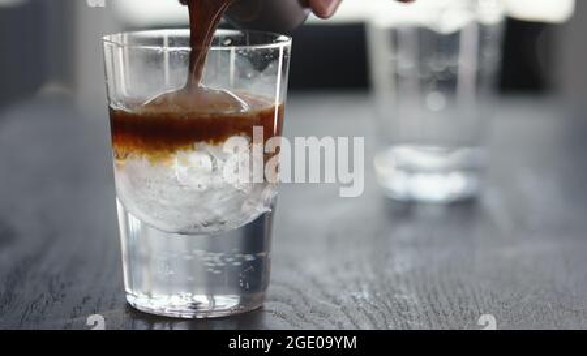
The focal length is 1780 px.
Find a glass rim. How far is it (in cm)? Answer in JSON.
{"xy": [185, 33], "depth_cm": 73.6}
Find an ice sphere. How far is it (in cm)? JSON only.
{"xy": [193, 191], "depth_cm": 70.0}
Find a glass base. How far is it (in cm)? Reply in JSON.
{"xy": [195, 269], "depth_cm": 71.4}
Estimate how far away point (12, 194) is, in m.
0.942
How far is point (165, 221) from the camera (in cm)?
70.8
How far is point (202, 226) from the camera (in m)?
0.709
